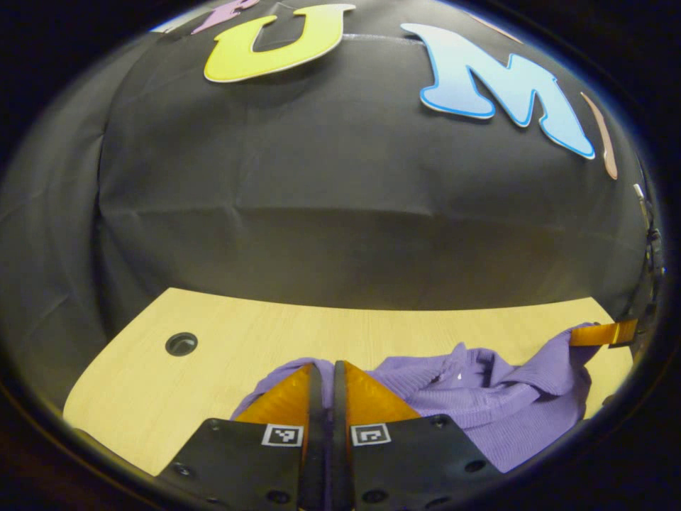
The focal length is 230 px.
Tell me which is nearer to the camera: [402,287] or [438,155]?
[438,155]

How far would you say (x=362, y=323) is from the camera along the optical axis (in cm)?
37.2

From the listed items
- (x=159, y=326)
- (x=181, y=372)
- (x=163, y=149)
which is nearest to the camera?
(x=181, y=372)

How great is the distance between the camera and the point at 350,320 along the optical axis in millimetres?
377

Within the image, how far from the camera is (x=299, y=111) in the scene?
0.982 feet

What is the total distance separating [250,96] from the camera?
0.292 m

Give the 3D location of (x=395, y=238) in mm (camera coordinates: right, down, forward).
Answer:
(89, -32, 358)

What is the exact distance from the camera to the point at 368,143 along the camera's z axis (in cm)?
30.8

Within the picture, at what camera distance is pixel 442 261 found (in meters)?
0.363

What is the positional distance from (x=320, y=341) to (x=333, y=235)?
191 millimetres

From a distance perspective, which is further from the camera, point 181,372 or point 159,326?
point 159,326

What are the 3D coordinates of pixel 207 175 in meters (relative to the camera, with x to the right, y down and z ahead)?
(-0.254, -0.179, 0.360)

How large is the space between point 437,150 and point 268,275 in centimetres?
38.9

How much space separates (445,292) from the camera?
387mm

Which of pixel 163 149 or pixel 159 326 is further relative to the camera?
pixel 163 149

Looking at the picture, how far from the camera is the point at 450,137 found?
10.98 inches

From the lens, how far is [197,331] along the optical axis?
30.1 cm

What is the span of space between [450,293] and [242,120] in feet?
1.727

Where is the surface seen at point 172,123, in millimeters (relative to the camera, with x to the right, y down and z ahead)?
(-369, -347, 318)

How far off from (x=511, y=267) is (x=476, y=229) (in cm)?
13.0

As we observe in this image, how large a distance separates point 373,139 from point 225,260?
377 mm

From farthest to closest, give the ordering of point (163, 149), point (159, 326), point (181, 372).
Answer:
point (163, 149), point (159, 326), point (181, 372)

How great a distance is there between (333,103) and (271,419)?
41.9 cm
